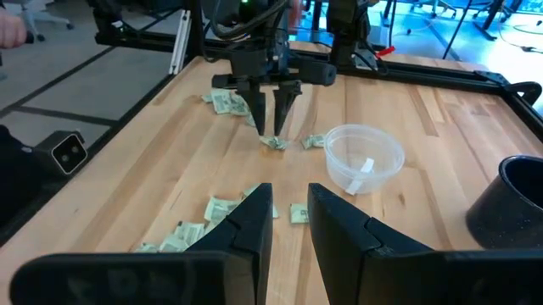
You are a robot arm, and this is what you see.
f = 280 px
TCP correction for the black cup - 0.240 meters to the right, 0.114 meters down
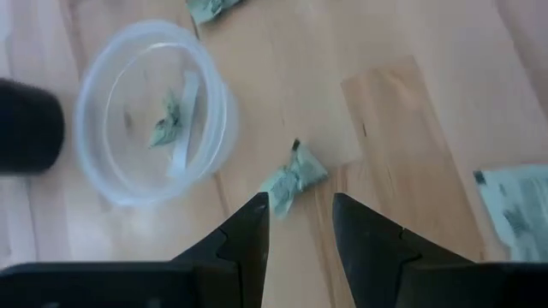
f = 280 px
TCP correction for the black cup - 0.220 meters to the left, 0.011 meters up
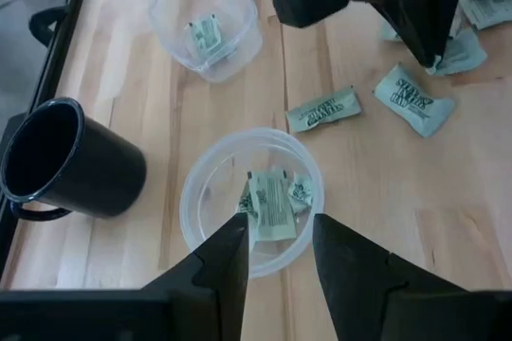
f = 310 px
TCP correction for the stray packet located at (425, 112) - 0.119 meters to the right, 0.020 meters up
